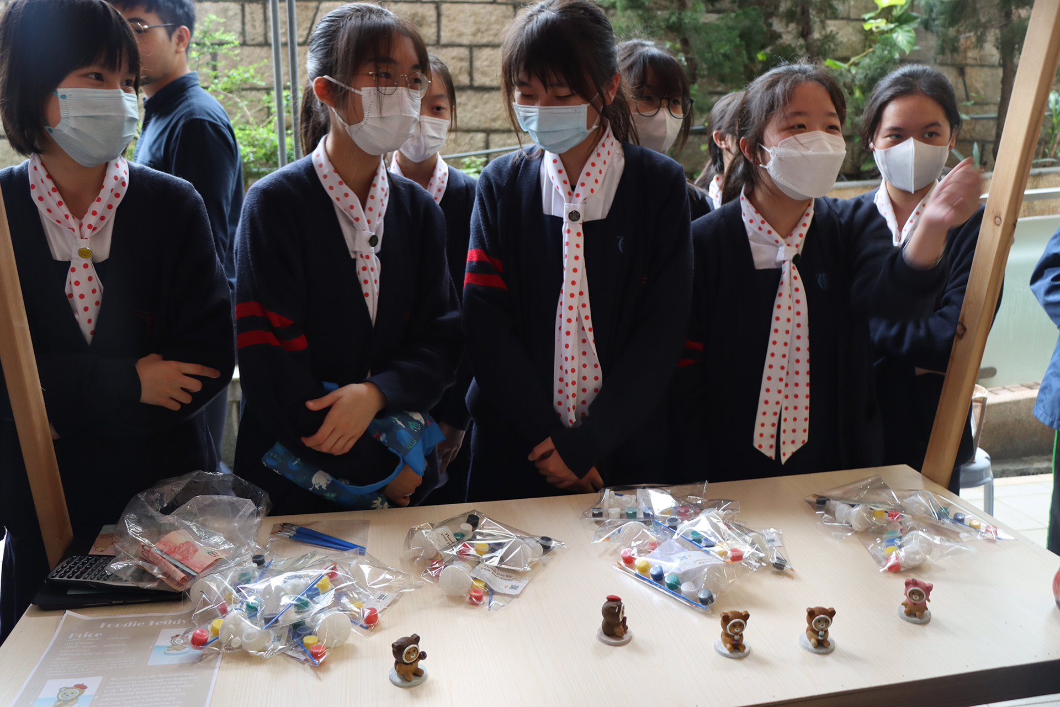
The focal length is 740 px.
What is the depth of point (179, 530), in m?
1.231
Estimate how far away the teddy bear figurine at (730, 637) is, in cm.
99.0
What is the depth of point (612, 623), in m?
1.018
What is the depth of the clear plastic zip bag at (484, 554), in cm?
121.9
